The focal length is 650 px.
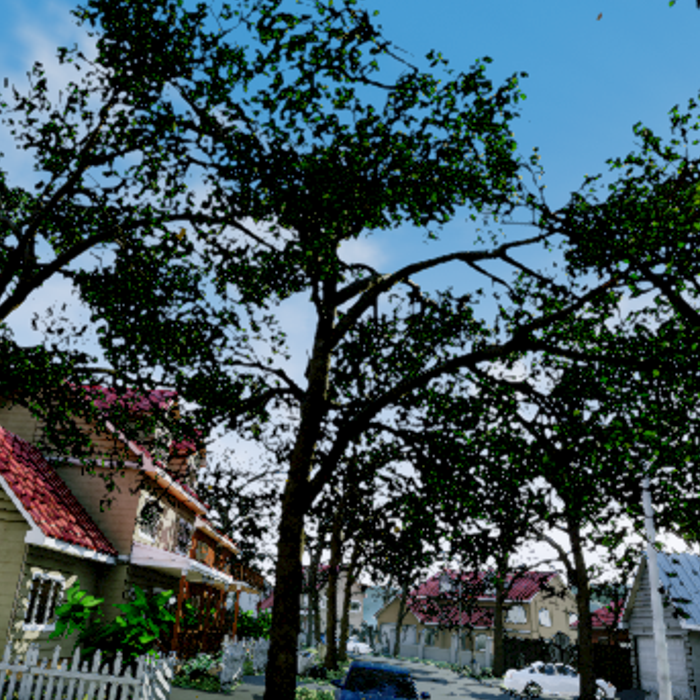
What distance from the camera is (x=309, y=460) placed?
30.1ft

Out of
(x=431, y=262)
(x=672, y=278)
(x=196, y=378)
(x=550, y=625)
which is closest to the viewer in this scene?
(x=672, y=278)

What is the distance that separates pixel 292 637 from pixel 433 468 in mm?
3422

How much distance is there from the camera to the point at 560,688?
2927 centimetres

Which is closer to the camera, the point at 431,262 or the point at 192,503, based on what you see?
the point at 431,262

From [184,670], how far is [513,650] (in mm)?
34943

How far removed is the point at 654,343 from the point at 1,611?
18.6 meters

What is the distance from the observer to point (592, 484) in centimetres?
2719

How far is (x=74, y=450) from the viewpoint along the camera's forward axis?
1241 cm

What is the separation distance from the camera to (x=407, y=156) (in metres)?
8.60

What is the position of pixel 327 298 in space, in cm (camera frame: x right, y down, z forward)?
(-45, -81, 1088)

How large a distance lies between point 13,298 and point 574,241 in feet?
39.6

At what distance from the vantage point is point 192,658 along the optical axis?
20.1 m

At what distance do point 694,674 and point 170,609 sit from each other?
21.2 meters

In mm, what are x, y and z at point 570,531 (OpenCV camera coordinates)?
(9177, 7859, 28724)

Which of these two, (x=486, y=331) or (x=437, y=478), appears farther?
(x=486, y=331)

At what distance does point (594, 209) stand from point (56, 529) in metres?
14.1

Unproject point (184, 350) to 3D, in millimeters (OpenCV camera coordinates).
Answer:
(-2794, 22, 10584)

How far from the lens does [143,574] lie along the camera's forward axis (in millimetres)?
21014

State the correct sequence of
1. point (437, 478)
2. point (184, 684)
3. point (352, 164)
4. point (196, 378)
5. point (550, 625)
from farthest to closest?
point (550, 625)
point (184, 684)
point (196, 378)
point (437, 478)
point (352, 164)

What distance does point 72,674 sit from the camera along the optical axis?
10.3 metres

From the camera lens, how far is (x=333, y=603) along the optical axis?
32.6m

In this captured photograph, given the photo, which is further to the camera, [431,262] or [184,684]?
[184,684]
